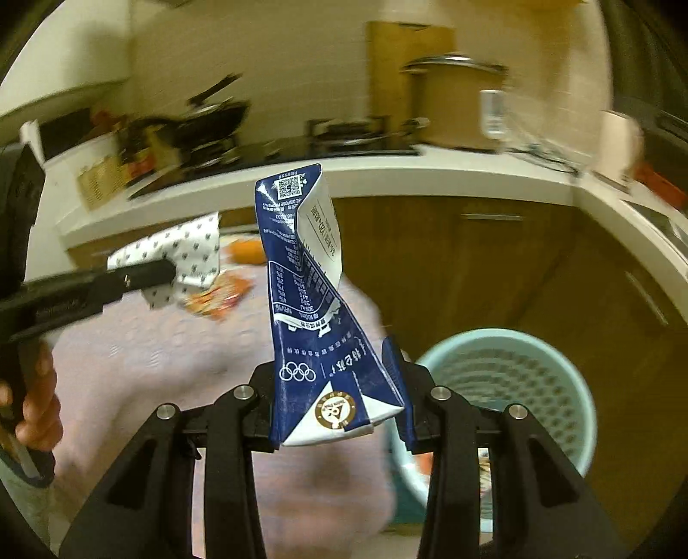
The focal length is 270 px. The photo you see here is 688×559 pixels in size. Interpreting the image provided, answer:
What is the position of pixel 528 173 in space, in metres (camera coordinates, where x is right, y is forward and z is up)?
(0.371, 0.401, 0.213)

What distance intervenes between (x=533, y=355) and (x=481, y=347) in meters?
0.086

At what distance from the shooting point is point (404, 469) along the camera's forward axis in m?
0.204

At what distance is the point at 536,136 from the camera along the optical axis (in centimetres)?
77.2

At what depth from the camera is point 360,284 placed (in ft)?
1.869

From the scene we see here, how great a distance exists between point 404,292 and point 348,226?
20.5 cm

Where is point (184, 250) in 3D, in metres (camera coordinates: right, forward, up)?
(-0.109, 0.158, 0.021)

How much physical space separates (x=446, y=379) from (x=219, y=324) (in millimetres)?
324

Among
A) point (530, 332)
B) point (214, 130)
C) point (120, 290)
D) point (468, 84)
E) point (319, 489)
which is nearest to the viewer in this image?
point (120, 290)

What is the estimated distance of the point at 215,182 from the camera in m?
0.436

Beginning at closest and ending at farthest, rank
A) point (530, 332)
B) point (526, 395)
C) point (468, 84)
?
point (526, 395), point (468, 84), point (530, 332)

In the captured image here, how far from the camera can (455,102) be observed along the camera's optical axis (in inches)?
17.79

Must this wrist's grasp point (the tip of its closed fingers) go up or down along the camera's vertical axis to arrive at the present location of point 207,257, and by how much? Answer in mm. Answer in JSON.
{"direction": "up", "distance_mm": 52}

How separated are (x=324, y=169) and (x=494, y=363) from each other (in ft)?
1.348

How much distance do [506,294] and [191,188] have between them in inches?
29.58

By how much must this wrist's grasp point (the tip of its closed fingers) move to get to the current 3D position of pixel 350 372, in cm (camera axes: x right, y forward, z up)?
(0.1, -5.3, 0.9)

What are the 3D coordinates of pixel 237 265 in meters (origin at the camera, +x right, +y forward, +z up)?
(-0.167, 0.395, 0.023)

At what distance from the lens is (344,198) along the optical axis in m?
0.447

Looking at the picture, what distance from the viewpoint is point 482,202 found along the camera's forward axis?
43.3cm

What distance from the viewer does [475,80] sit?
0.401m

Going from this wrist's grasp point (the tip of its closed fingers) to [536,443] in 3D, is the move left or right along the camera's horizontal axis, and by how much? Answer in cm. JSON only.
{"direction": "right", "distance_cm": 5.4}

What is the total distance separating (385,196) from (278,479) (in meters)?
0.433

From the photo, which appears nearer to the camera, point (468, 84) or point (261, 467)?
point (261, 467)

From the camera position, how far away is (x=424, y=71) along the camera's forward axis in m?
0.436

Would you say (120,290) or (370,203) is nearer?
(120,290)

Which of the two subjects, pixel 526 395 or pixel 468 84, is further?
pixel 468 84

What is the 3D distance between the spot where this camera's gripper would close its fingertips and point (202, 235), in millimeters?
123
